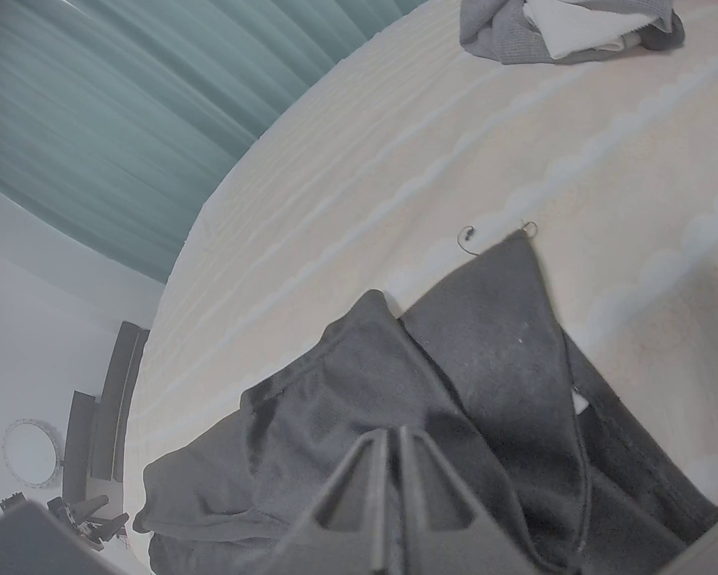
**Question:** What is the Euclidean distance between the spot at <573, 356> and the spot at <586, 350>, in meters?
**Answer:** Close to 0.006 m.

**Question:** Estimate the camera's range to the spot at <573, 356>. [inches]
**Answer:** 3.1 in or so.

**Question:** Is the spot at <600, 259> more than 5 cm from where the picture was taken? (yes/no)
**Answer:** Yes

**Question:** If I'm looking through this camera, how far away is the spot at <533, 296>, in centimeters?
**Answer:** Depth: 8.8 cm.

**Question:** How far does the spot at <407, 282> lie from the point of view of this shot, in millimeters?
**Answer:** About 151 mm from the camera.

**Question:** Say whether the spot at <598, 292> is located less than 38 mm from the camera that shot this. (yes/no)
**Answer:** No

